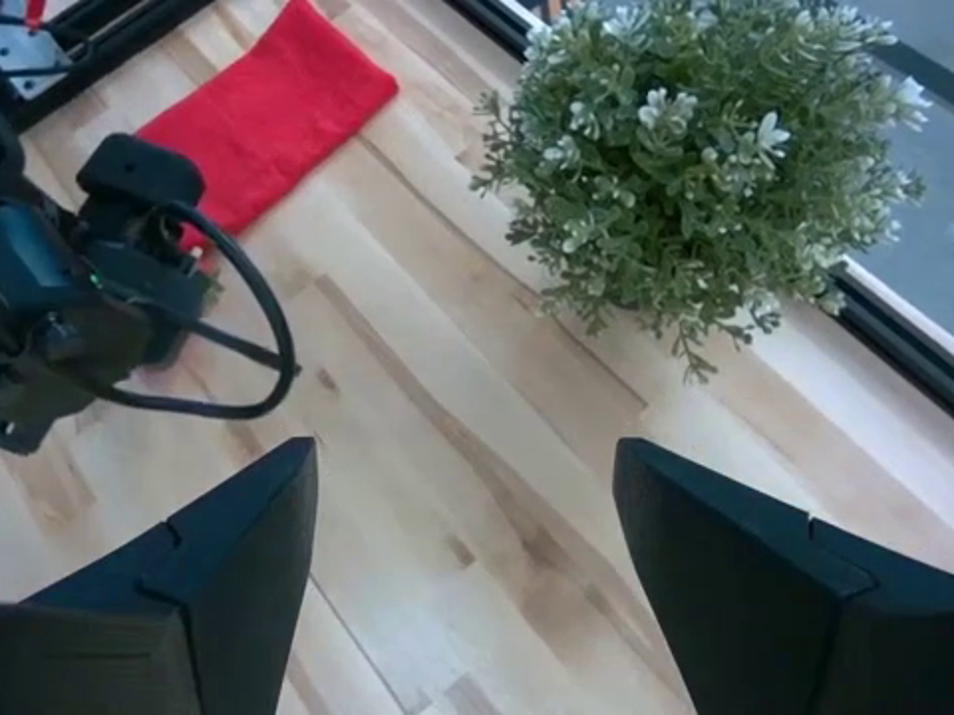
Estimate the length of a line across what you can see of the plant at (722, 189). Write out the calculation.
Real size ~ 20.4 cm
Endpoints: (481, 189), (923, 189)
Size in the image = 923 - 481 = 442 px
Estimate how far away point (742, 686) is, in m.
0.074
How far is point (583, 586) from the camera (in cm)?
38.1
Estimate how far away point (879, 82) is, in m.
0.245
